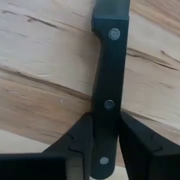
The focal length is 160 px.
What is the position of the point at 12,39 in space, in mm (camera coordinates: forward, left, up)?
(90, 43, 28)

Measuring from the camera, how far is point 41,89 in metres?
0.098

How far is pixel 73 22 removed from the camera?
89 millimetres

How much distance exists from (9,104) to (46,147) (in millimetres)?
37

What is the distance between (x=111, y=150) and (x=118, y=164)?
2.7cm

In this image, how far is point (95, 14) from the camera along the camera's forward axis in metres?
0.080

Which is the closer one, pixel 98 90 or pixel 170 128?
pixel 98 90

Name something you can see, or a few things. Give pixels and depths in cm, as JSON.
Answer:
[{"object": "knife handle", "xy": [109, 79], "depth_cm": 8.8}]

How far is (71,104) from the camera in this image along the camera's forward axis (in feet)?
0.335

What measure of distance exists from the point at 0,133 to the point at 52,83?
0.160 feet

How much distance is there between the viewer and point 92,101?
9.4cm

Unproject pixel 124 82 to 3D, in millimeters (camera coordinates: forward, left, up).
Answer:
(100, -21, 4)

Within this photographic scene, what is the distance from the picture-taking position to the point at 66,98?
0.331 feet

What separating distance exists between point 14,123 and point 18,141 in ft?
0.043

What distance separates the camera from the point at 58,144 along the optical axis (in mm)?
63

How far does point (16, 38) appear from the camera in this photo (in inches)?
3.53
